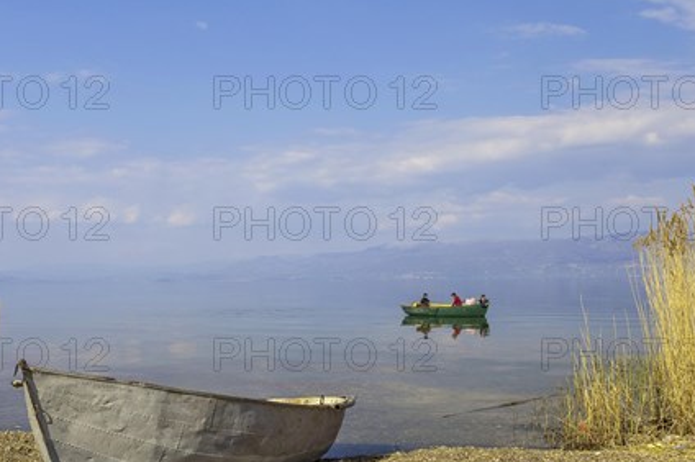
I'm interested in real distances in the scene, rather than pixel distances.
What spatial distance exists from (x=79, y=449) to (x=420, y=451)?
404cm

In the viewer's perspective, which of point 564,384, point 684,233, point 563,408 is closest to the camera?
point 684,233

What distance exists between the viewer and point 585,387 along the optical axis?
11.4 m

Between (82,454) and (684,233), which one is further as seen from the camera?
(684,233)

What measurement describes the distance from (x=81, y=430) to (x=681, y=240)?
813 centimetres

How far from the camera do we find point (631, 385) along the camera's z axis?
12920 millimetres

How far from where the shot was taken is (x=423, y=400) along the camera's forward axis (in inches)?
654

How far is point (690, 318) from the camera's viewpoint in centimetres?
1060

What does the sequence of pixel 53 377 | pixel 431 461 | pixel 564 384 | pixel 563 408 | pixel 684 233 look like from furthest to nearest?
1. pixel 564 384
2. pixel 563 408
3. pixel 684 233
4. pixel 431 461
5. pixel 53 377

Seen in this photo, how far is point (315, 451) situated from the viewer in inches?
358

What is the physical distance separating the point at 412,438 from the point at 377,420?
1.62 meters

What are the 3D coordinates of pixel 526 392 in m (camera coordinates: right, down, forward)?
(3.97, 3.57, 17.43)

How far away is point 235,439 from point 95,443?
51.6 inches

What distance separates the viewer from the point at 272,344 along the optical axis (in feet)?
96.8

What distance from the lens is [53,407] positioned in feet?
24.4

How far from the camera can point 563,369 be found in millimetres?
20956

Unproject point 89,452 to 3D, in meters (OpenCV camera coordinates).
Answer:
(-2.41, 2.08, 7.47)

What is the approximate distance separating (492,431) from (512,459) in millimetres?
4677

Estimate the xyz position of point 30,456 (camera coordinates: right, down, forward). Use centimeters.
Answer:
(-376, 268, 952)

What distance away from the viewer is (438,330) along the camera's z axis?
37.9 meters

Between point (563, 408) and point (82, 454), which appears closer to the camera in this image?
point (82, 454)

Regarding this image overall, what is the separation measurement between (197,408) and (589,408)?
6.19 metres
